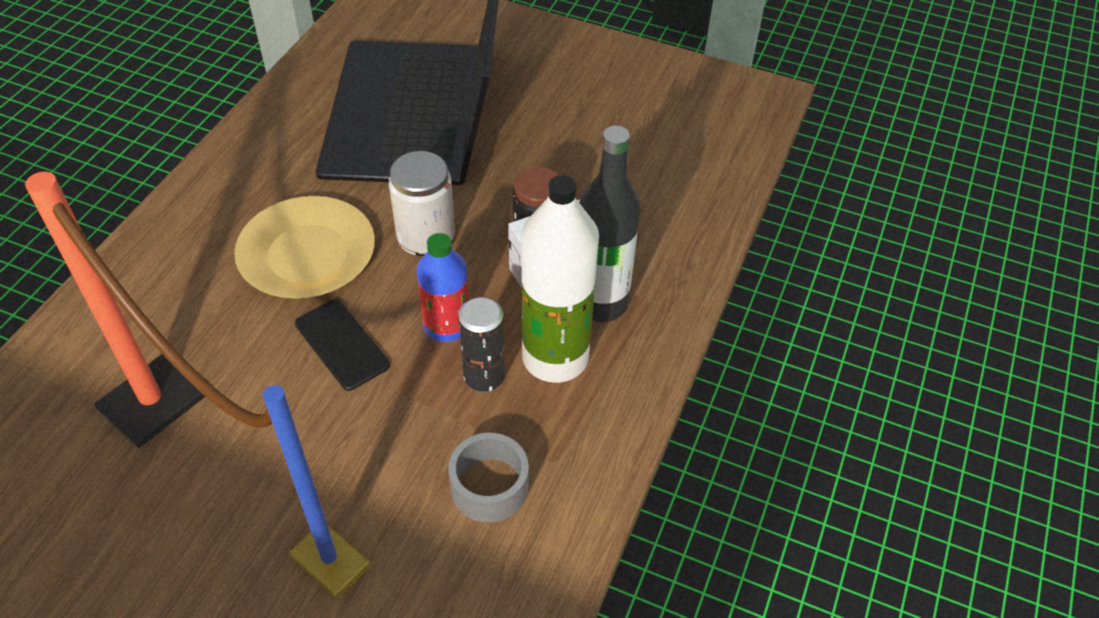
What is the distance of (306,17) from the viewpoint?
242.0cm

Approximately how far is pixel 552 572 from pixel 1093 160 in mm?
2224

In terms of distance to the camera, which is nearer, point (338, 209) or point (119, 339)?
point (119, 339)

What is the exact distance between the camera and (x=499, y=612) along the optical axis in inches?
44.19

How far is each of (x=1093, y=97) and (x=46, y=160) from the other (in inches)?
111.97

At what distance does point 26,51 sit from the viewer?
290.4cm

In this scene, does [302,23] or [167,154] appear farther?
[167,154]

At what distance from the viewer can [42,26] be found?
2.978 meters

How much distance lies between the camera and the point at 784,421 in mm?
2170

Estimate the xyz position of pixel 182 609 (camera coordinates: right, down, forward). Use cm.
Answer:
(-40.2, 33.0, 111.7)

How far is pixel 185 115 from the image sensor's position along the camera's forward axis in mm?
2745

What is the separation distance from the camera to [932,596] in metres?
1.930

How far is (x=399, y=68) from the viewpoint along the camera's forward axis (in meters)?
1.692

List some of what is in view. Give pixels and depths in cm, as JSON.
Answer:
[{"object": "laptop", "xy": [407, 106], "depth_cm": 163.2}, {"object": "jar", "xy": [421, 200], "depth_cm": 135.8}]

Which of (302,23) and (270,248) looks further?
(302,23)

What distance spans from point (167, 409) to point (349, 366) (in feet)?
0.746

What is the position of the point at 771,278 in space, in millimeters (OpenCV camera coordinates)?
(527, -72, 2421)

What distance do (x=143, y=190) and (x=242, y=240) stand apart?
1288mm
